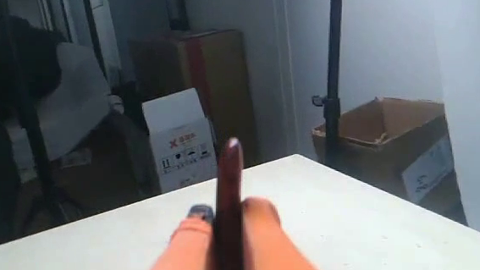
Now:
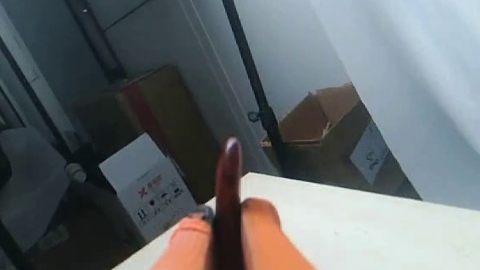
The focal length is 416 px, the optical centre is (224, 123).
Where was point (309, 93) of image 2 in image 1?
[375, 98]
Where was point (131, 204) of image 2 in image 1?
[159, 150]
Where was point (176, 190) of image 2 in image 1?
[204, 153]
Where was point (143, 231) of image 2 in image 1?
[161, 180]
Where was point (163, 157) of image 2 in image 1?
[203, 117]
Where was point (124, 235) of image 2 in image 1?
[141, 179]
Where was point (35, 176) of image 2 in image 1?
[79, 95]
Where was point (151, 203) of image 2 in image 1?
[178, 156]
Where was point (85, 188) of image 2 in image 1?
[120, 121]
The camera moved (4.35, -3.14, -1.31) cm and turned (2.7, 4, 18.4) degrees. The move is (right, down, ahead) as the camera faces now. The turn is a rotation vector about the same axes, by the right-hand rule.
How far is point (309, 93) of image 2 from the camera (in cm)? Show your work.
Match in image 1: (375, 98)
Lens distortion: small
Without the rotation = (375, 98) rotated by (-2.7, -4, -18.4) degrees = (331, 77)
Parallax in x = 331 − 309 = 22 px
Pixels from centre = 331 − 224 = 107 px
Depth = (focal length × move right − pixels from centre × move ahead) / parallax = (416 × 4.35 − 107 × (-1.31)) / 22 = (1809.6 − (-140.17)) / 22 = 1949.77 / 22 = 88.6 cm
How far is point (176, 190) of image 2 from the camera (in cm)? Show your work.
Match in image 1: (204, 153)
Lens distortion: small
Without the rotation = (204, 153) rotated by (-2.7, -4, -18.4) degrees = (189, 182)
Parallax in x = 189 − 176 = 13 px
Pixels from centre = 189 − 224 = -35 px
Depth = (focal length × move right − pixels from centre × move ahead) / parallax = (416 × 4.35 − (-35) × (-1.31)) / 13 = (1809.6 − 45.85) / 13 = 1763.75 / 13 = 135.7 cm
